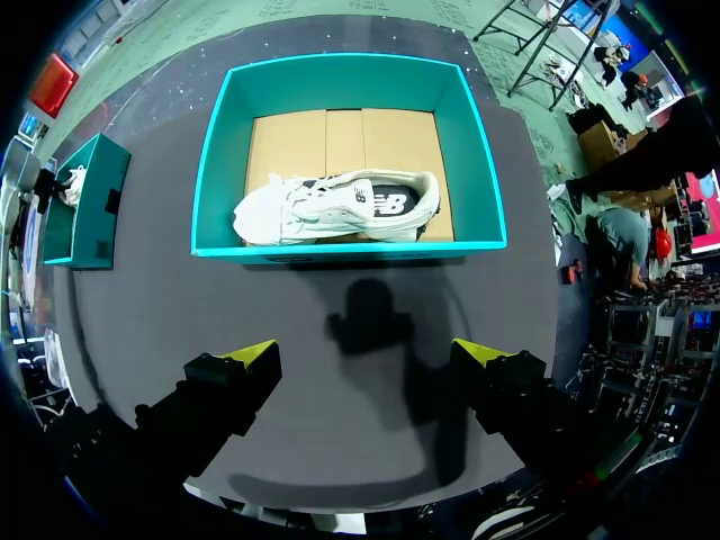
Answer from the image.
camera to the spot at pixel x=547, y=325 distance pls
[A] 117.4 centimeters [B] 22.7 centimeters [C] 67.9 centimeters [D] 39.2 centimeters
D
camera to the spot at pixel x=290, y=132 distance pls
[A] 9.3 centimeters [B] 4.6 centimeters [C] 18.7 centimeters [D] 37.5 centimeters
D
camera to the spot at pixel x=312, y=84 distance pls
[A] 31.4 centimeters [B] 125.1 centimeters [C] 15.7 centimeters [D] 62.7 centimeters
A
